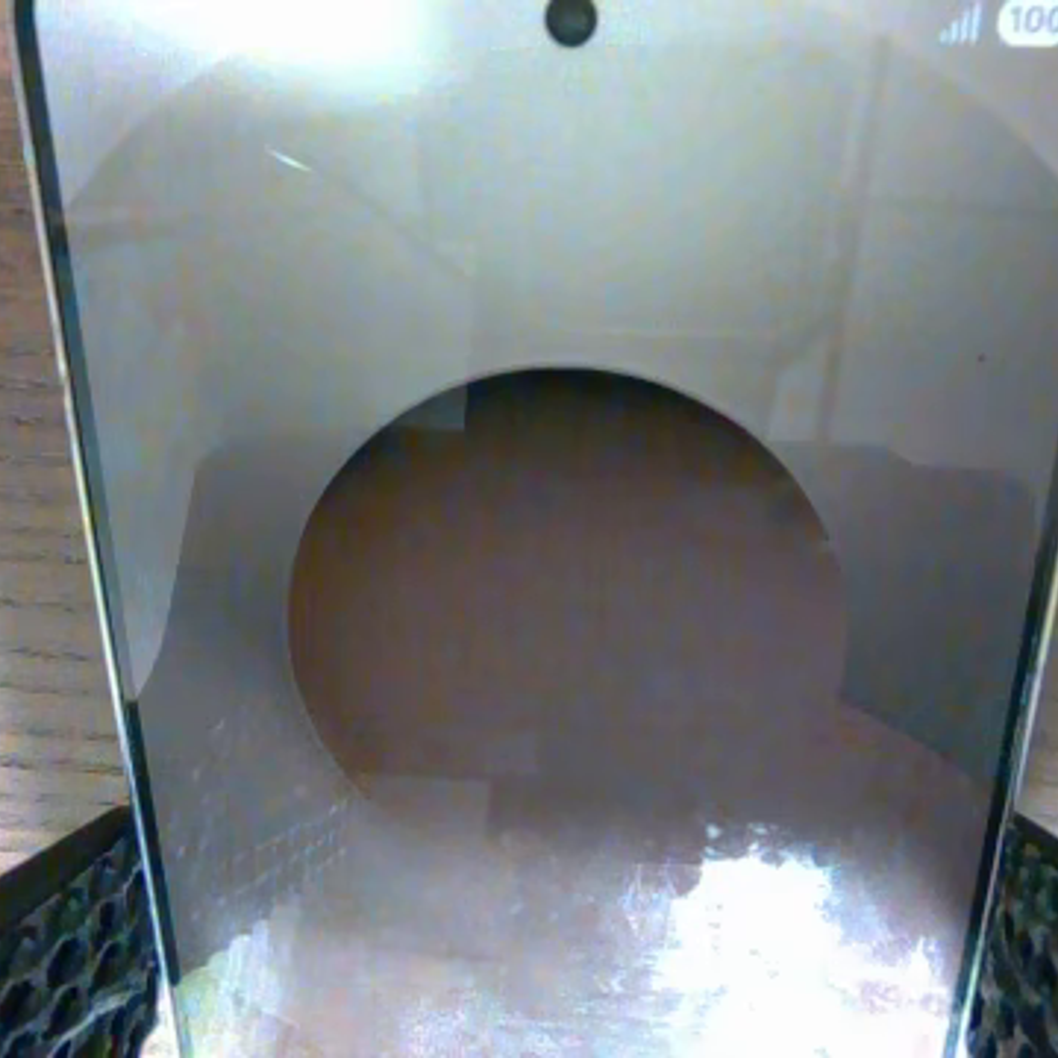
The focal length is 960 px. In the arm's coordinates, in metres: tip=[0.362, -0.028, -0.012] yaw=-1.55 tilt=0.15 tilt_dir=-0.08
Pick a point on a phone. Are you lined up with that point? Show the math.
Phone: pixel (589, 530)
Spot straight below the gripper: (555, 868)
Offset right in the picture ≈ 0.003 m
Offset up in the picture ≈ 0.036 m
Picture right, in the arm's axes = (cos(yaw), sin(yaw)) = (cos(-1.55), sin(-1.55)) = (0.021, -1.000)
Picture up, in the arm's axes = (-sin(yaw), cos(yaw)) = (1.000, 0.021)
Move = offset right × picture right + offset up × picture up = 0.003 × (0.021, -1.000) + 0.036 × (1.000, 0.021) = (0.036, -0.002) m
New position = tip + move = (0.362, -0.028) + (0.036, -0.002) = (0.398, -0.030) m
Length of the move = √(0.036² + (-0.002)²) = 0.036 m
Lined up (within 0.02 m)? 0.036 ≥ 0.02, so no
